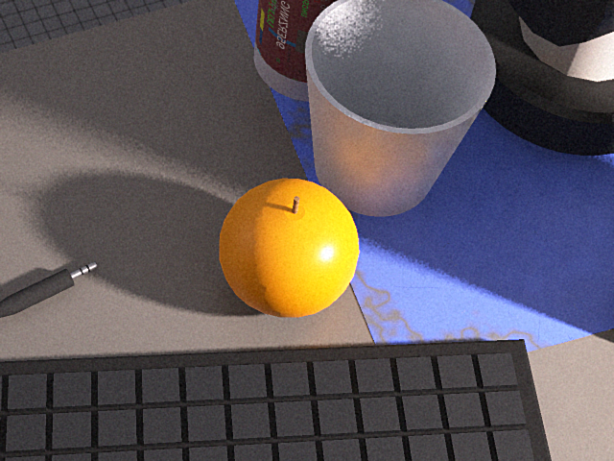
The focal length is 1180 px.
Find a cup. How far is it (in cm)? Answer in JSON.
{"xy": [395, 87], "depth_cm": 61.0}
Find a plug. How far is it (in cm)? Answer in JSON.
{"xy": [41, 290], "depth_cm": 54.6}
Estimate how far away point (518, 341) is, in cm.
54.9
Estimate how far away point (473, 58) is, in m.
0.564
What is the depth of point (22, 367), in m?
0.517
